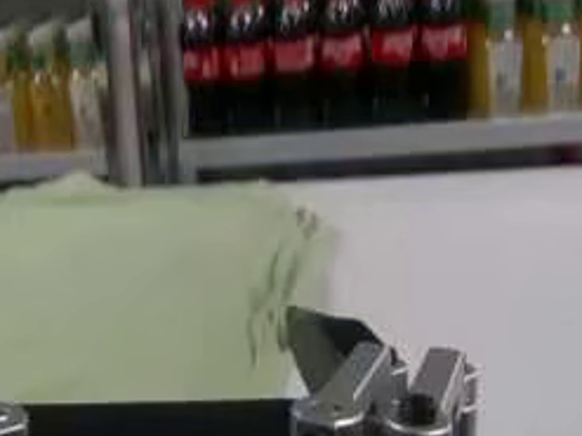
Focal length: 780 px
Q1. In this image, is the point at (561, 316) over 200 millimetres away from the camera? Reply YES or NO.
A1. YES

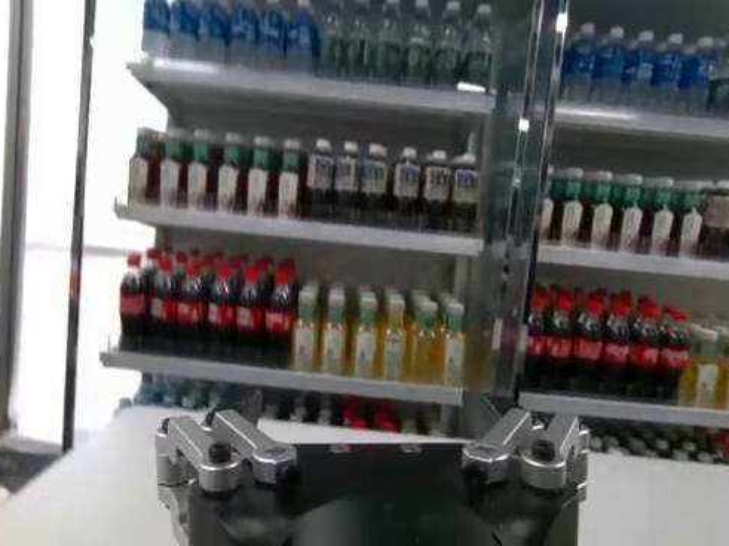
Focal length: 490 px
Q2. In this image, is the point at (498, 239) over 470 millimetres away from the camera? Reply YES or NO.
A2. YES

